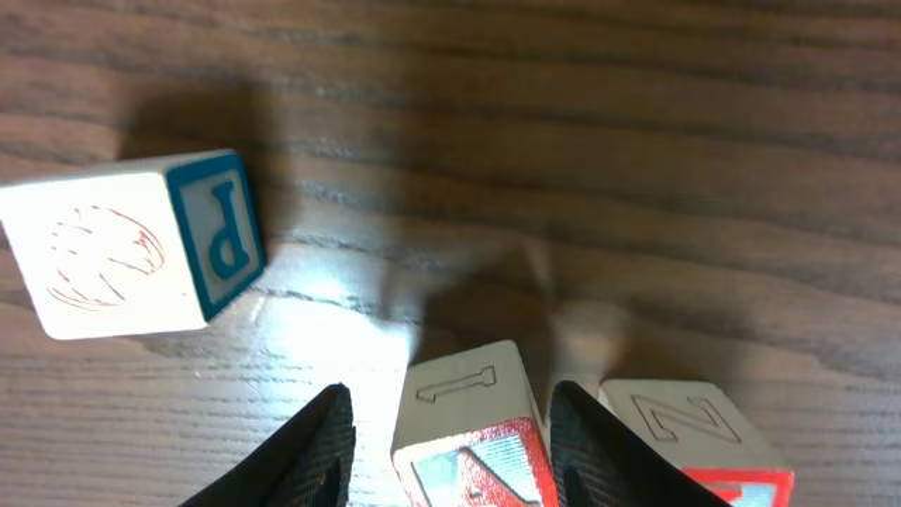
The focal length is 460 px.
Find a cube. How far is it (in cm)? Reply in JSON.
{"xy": [468, 448], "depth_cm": 8.9}
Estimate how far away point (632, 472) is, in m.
0.06
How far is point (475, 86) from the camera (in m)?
0.10
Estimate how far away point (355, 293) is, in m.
0.11
